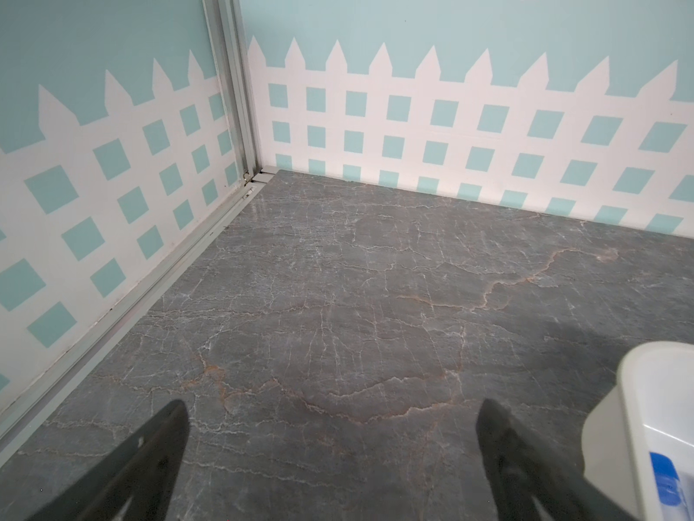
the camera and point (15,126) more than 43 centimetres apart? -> no
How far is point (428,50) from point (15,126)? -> 39.9 centimetres
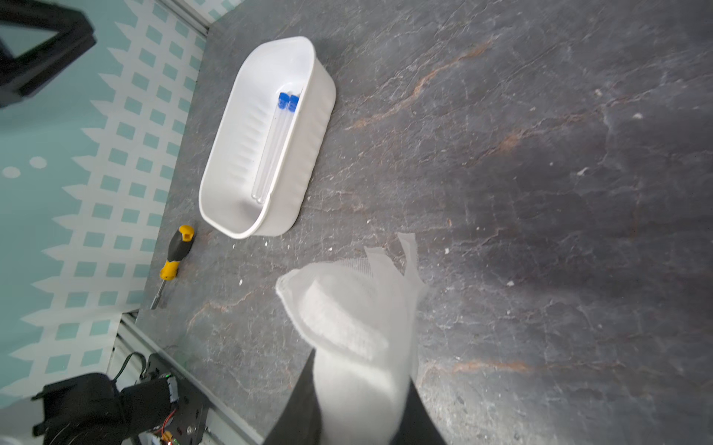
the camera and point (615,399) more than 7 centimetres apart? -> yes
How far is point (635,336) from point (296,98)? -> 41.2 centimetres
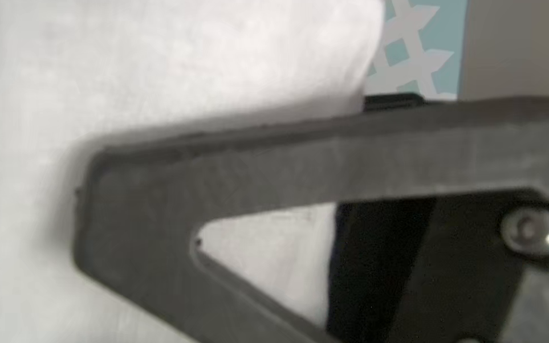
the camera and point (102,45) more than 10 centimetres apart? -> no
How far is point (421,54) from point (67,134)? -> 60.9 centimetres
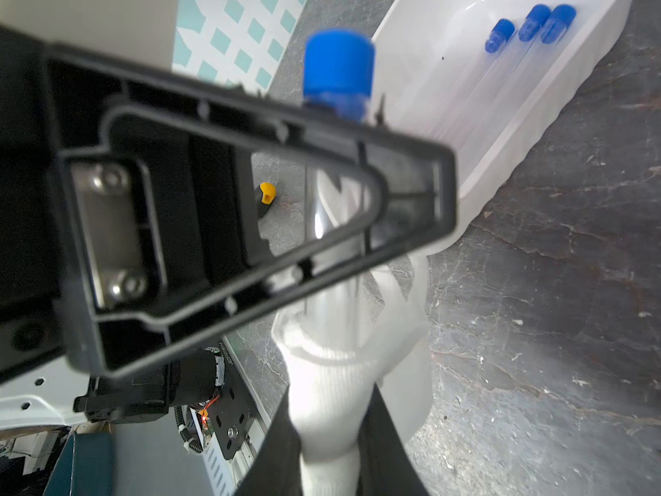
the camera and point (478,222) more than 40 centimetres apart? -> no
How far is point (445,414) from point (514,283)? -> 10.1 centimetres
